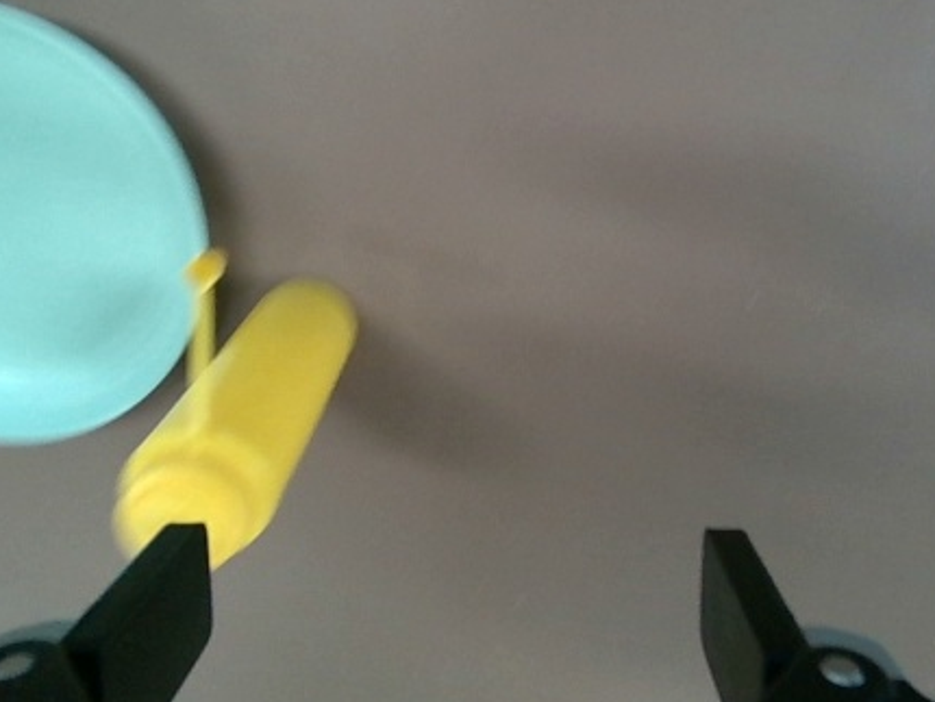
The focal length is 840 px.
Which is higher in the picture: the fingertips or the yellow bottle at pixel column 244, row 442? In the picture, the yellow bottle at pixel column 244, row 442 appears higher than the fingertips.
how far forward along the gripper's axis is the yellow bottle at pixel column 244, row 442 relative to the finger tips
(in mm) Around 108 mm forward.
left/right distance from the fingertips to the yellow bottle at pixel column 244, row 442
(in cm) 7.7 cm to the left to line up with the yellow bottle at pixel column 244, row 442.
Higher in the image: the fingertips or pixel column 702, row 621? In the image, the fingertips appear higher than pixel column 702, row 621.
